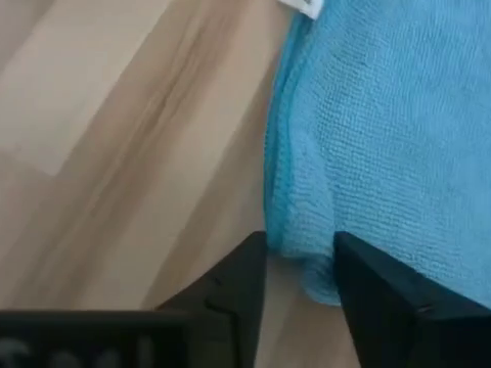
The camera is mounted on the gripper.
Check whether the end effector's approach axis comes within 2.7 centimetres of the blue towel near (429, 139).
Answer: No.
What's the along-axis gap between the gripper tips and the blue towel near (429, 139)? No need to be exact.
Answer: Roughly 3 centimetres.
